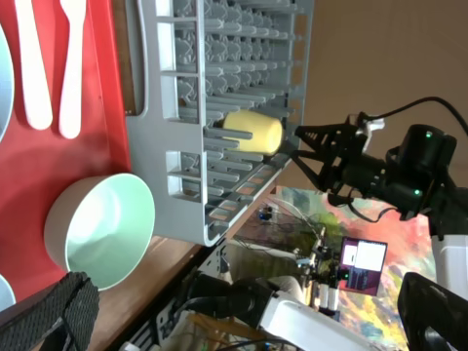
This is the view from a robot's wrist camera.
end effector to the white plastic fork at (66, 111) axial	21.2 cm
the white plastic fork at (66, 111) offset left or right	left by 16.5 cm
